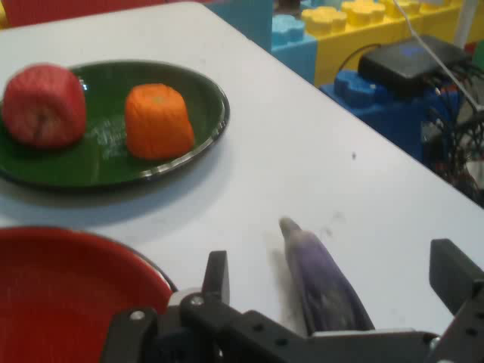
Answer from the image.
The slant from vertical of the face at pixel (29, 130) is 3 degrees.
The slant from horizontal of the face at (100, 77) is 48 degrees.
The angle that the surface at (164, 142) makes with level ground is 90 degrees.
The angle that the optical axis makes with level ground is 39 degrees.
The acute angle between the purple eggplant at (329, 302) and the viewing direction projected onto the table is 20 degrees.
